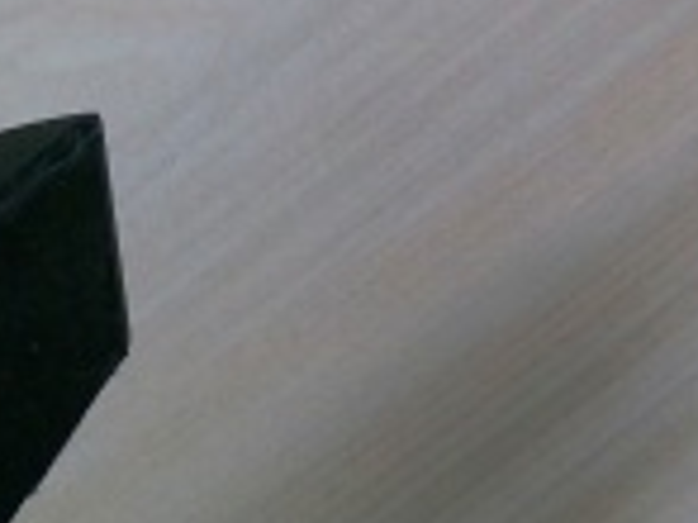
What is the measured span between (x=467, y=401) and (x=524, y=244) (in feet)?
0.090

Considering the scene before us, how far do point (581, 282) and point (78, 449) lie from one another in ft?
0.279

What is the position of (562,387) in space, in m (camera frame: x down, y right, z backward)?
(0.021, 0.036, -0.170)

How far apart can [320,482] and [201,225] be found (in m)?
0.047

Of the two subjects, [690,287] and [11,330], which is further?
[690,287]

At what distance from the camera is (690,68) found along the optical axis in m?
0.173

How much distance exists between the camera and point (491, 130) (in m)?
0.176

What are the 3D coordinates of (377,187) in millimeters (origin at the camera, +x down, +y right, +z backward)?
(-13, 5, -178)

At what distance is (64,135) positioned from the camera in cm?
9.5

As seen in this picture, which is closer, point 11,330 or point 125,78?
point 11,330

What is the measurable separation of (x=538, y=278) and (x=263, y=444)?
5.2 centimetres

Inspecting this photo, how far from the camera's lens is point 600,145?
17.3cm

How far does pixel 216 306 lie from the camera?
0.179 metres

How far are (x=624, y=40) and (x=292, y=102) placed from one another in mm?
59

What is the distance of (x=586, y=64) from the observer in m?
0.175

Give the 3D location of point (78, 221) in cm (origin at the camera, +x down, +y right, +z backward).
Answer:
(-0.4, -2.2, -9.4)

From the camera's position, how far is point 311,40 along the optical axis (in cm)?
18.3

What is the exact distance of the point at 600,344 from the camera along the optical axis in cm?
17.0

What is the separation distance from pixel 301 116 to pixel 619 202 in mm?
57

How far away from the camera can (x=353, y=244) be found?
17.7cm
